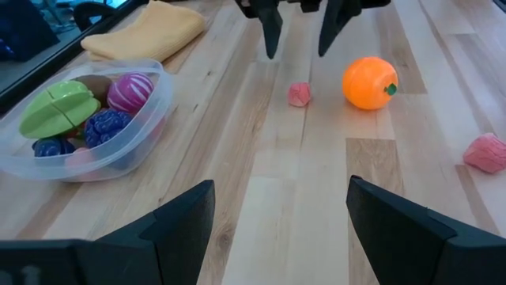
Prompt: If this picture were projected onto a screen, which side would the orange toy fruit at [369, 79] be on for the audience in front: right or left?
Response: right

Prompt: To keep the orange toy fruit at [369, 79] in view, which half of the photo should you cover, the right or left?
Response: left

